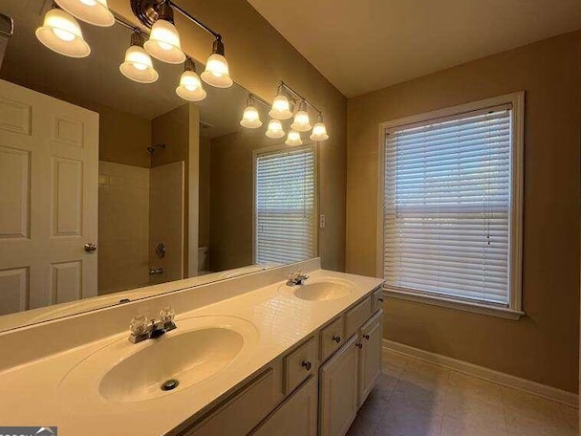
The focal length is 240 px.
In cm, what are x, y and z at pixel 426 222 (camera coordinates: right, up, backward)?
(112, -4, -200)

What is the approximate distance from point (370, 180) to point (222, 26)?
161 centimetres

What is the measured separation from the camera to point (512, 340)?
170 centimetres

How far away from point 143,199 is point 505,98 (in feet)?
7.61

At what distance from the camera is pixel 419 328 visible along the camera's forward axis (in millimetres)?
2050

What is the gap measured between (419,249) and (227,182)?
5.41 feet

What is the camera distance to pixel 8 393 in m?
0.57

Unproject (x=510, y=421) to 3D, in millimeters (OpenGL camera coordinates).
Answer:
(1307, -1204, -1418)

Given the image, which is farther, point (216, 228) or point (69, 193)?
point (216, 228)

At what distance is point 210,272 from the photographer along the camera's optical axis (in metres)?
1.22

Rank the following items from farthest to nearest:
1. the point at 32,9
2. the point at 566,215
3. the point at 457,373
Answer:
the point at 457,373 > the point at 566,215 > the point at 32,9

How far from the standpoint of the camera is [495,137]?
1.73 meters

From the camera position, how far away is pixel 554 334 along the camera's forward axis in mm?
1567

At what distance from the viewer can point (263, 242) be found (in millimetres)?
1595

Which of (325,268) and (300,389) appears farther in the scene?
(325,268)

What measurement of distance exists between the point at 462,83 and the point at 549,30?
0.49m

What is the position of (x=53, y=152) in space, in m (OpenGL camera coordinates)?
(-0.73, 0.20, -0.77)

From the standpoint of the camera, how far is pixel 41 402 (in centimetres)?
53

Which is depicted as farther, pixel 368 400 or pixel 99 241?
pixel 368 400

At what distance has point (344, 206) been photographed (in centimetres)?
238

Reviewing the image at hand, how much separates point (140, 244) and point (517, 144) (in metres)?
2.31

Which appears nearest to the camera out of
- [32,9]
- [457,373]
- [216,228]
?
[32,9]

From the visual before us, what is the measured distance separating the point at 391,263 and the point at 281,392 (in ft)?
5.55
